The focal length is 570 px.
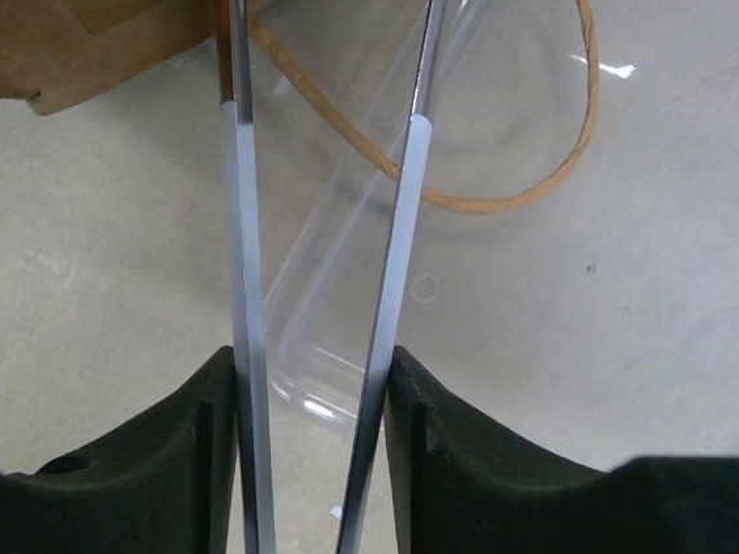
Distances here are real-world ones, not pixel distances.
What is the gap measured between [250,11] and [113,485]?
15.7 cm

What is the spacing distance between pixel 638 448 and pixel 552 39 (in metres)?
0.167

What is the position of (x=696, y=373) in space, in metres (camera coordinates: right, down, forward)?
(0.132, 0.039, 0.239)

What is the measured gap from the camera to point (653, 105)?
0.206m

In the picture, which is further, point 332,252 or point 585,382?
point 585,382

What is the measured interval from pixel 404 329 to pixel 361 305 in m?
0.019

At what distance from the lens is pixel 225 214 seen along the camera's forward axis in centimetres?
18.9

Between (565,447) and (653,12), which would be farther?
(565,447)

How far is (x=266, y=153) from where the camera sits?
0.187 meters

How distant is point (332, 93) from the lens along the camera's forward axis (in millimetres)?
186

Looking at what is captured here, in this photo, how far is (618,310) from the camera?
225 millimetres

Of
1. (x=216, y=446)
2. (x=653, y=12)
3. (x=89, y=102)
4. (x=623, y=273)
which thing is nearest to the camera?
(x=216, y=446)

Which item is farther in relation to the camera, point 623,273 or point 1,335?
point 623,273

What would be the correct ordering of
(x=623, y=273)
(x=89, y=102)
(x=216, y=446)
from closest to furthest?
(x=216, y=446)
(x=89, y=102)
(x=623, y=273)

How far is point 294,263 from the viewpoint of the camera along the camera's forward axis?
7.80 inches

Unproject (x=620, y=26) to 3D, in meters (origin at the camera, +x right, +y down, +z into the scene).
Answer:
(0.083, -0.083, 0.197)

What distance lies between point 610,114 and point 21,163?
0.199 m

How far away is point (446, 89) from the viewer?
0.631 ft

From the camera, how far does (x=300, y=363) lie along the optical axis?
20.8 cm

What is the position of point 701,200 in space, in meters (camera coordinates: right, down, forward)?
(0.122, -0.028, 0.219)

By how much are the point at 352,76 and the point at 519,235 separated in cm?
8.2

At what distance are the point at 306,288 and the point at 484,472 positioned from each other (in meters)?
0.138

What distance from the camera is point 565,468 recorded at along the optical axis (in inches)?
3.15
